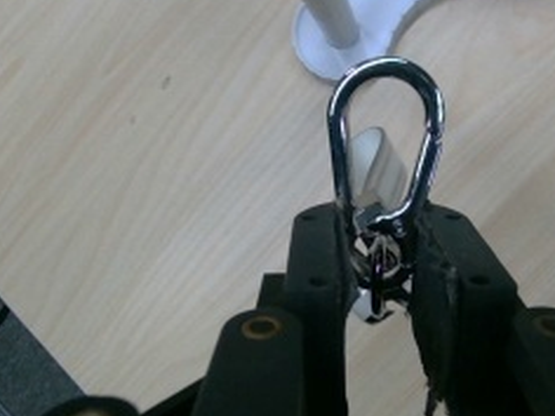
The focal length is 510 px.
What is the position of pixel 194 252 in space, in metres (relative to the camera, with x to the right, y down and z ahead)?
(-0.052, 0.029, 0.335)

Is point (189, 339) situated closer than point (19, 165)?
Yes

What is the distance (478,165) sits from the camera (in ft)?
0.93

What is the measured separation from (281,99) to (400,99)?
7.4 cm

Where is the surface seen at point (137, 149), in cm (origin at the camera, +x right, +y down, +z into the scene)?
(-9.0, -3.9, 34.7)

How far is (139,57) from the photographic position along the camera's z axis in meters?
0.35

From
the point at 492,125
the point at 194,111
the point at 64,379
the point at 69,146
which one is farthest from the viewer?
the point at 64,379

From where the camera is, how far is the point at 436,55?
0.953 feet

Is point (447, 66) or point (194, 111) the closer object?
point (447, 66)

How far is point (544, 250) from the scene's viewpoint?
273mm

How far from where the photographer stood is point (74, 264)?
1.186ft

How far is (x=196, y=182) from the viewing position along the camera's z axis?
33.5 centimetres

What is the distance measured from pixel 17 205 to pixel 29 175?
23 mm

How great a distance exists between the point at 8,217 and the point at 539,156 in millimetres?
351

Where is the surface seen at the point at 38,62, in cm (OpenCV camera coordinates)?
(-16.2, -10.0, 36.9)

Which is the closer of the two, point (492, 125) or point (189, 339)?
point (492, 125)

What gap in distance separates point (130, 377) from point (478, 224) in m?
0.24

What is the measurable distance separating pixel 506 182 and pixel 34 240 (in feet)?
1.03

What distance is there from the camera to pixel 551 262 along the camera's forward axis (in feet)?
0.89

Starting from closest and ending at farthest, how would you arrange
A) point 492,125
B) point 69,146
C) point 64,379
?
point 492,125, point 69,146, point 64,379

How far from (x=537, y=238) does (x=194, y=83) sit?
0.23m

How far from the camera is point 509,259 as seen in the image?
27.9 centimetres

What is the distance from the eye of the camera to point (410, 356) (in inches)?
11.63
